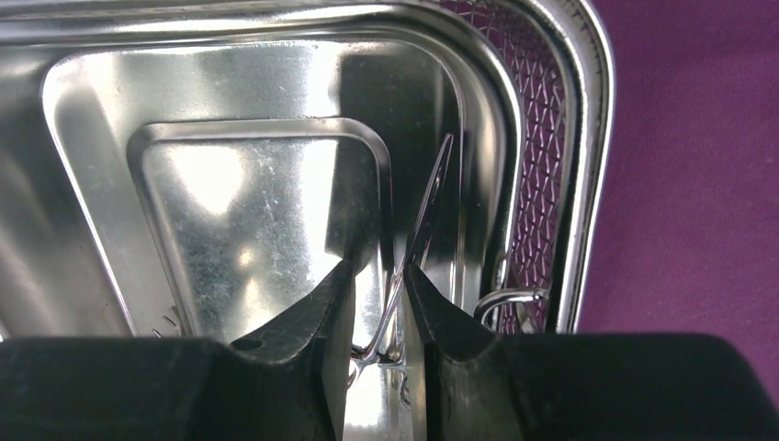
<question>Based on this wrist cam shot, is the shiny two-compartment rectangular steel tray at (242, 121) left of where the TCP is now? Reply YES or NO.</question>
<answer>YES</answer>
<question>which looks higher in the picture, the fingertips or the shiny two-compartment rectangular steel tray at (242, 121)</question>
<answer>the shiny two-compartment rectangular steel tray at (242, 121)</answer>
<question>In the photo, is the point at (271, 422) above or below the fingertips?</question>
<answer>below</answer>
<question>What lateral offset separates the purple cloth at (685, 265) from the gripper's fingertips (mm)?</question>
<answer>right 121 mm</answer>
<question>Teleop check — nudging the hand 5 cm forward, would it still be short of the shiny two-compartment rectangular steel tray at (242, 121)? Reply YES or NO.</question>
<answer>NO</answer>
